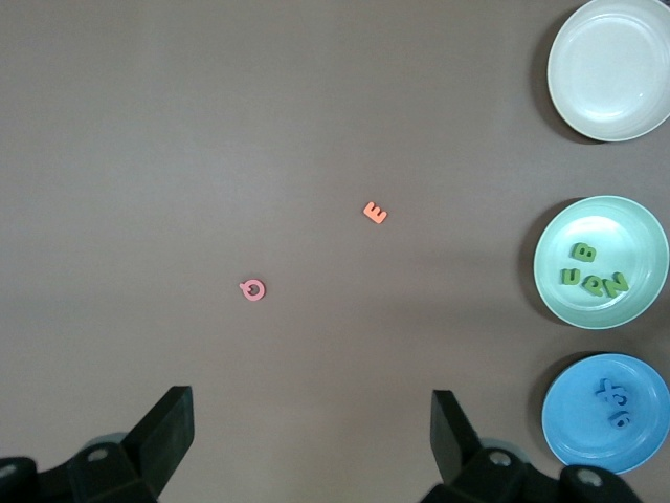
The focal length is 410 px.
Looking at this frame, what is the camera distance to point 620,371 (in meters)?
0.622

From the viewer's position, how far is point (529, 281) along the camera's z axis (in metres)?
0.618

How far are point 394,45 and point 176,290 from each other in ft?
1.599

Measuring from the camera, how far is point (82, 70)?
58.8 centimetres

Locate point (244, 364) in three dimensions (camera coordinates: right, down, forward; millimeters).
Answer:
(-147, 169, 635)

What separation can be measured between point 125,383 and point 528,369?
63.7cm

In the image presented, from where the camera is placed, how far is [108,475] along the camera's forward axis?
101 mm

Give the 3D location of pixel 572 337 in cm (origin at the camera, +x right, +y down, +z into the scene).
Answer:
(36.4, 12.8, 62.8)

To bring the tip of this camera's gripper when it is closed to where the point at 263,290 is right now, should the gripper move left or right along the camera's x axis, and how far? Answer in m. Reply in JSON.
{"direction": "left", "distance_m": 0.104}

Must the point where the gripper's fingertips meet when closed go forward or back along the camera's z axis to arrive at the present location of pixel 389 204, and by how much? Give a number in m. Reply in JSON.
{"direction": "forward", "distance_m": 0.443}

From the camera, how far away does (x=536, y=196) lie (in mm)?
604

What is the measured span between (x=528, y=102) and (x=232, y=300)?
1.737ft

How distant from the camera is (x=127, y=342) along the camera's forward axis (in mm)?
633

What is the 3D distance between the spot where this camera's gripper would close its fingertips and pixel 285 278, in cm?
46.2

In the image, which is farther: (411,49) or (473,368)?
(473,368)

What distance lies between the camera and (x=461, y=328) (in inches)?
24.68

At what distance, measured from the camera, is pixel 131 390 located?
64.1cm

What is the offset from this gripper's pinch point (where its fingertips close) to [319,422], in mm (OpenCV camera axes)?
(-19, 203, 480)

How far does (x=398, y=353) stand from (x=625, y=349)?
35.6cm

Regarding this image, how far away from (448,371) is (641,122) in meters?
0.461

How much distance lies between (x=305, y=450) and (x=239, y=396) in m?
0.137

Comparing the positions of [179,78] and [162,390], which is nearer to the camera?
[179,78]

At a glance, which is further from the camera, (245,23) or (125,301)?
(125,301)

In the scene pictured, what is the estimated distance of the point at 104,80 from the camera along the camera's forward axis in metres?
0.589

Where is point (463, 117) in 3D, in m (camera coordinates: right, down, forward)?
(0.183, -0.202, 0.592)
